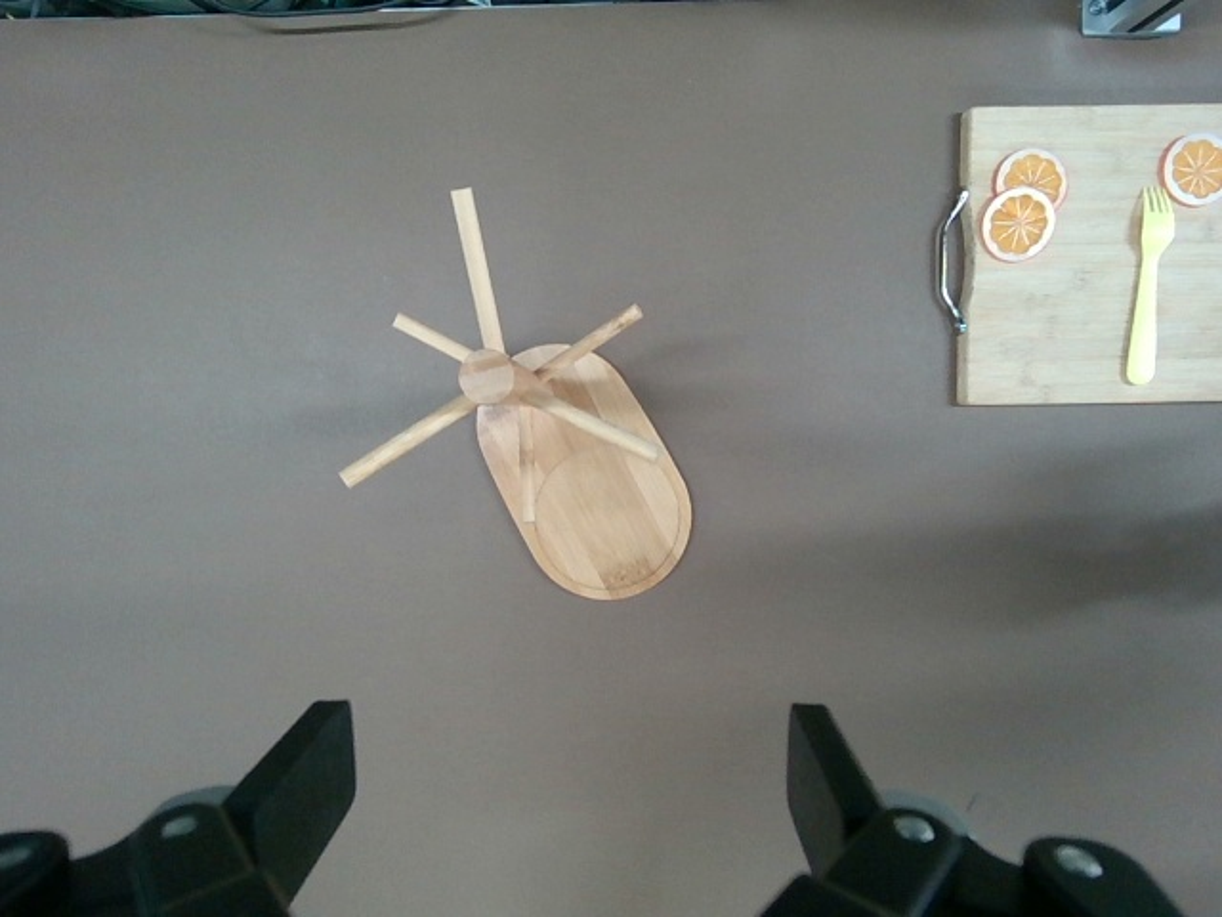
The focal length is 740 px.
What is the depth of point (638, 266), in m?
0.606
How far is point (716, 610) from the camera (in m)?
0.630
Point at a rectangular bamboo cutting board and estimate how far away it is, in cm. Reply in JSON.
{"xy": [1045, 342], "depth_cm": 60.4}
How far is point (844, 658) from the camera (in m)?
0.637
